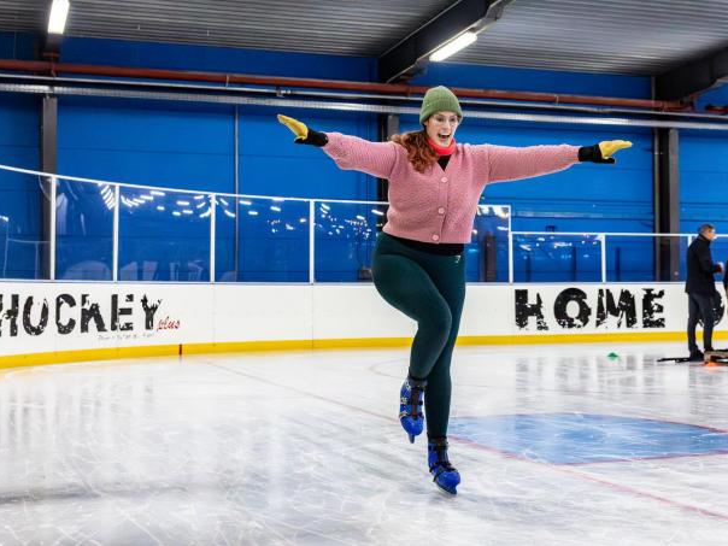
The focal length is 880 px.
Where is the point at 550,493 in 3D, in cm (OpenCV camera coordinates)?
(78, 93, 374)

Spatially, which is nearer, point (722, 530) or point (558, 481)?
point (722, 530)

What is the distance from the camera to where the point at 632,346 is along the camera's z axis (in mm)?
16088

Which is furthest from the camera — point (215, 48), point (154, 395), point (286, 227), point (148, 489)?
point (215, 48)

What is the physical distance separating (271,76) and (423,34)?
3.29 m

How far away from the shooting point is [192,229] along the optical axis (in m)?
14.0

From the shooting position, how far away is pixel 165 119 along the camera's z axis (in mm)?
17771

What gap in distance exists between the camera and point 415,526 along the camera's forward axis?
3.21 metres

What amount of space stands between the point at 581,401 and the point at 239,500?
4298 mm

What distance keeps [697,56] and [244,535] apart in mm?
19289

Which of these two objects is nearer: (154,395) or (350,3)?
(154,395)

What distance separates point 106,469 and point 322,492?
1.20 m

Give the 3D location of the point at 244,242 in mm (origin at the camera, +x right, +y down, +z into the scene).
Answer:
(-1971, -495, 14504)

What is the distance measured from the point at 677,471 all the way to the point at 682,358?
26.4 feet

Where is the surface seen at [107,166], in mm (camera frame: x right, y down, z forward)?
(-5026, -2082, 17266)

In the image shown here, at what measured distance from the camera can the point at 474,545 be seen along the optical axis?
2943 mm

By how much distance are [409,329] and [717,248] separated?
690 centimetres

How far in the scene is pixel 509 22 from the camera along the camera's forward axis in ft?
56.5

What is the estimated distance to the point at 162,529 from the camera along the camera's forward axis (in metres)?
3.17

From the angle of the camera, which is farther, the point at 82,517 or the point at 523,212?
the point at 523,212

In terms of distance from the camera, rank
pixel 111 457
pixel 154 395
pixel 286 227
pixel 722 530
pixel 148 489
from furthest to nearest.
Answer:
1. pixel 286 227
2. pixel 154 395
3. pixel 111 457
4. pixel 148 489
5. pixel 722 530

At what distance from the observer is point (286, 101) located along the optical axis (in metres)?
18.0

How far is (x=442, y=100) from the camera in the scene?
148 inches
